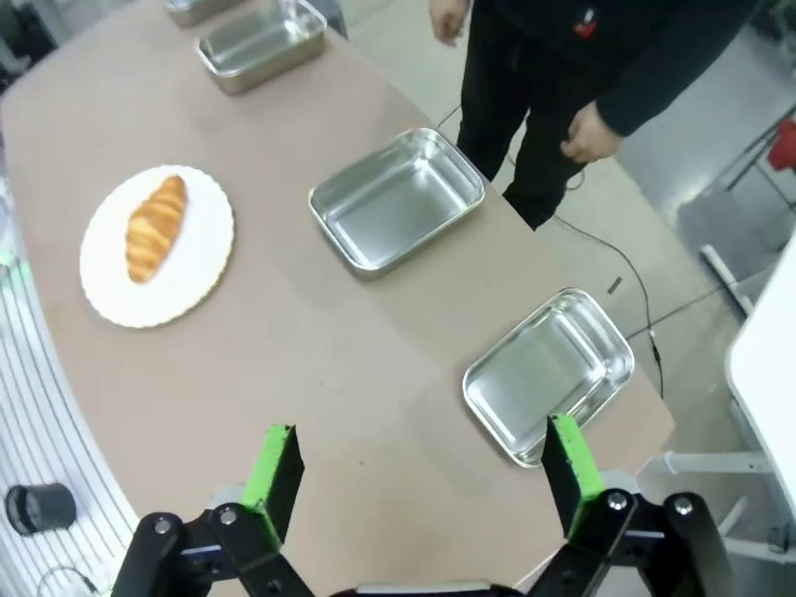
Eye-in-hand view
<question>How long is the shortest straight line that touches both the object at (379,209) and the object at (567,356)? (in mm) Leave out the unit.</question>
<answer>132</answer>
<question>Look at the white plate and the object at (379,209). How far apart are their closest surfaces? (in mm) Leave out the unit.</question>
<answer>100</answer>
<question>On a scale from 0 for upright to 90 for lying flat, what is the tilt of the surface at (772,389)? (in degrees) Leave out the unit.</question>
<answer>89</answer>
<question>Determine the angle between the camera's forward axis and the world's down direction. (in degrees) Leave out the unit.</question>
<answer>18</answer>
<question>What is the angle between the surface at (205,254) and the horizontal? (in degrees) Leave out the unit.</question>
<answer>7</answer>
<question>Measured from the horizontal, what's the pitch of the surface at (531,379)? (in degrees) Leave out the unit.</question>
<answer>2</answer>
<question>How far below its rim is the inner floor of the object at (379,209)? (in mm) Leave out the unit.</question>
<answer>47</answer>
